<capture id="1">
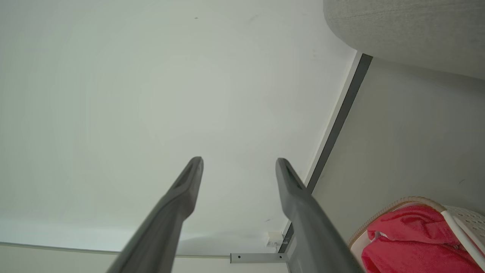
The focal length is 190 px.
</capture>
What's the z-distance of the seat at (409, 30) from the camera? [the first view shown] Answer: 194 mm
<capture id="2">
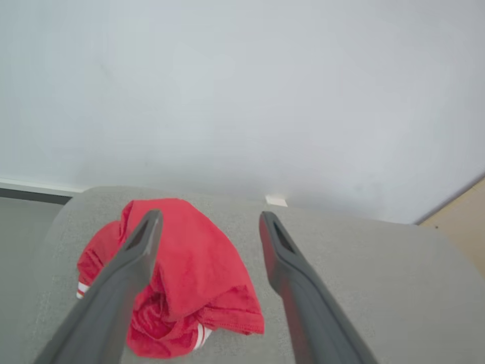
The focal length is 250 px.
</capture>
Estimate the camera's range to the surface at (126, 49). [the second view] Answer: 437 mm
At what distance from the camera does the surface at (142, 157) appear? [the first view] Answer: 765 mm
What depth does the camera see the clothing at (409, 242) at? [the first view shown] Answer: 332 mm
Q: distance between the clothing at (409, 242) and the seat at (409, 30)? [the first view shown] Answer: 362 mm
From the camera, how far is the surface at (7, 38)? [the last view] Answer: 386 mm
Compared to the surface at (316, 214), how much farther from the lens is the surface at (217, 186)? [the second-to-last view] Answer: 806 mm
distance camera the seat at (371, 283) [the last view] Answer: 426 mm
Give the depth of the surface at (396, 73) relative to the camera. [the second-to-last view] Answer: 522 mm
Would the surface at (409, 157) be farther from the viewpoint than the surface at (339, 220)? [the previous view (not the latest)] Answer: nope
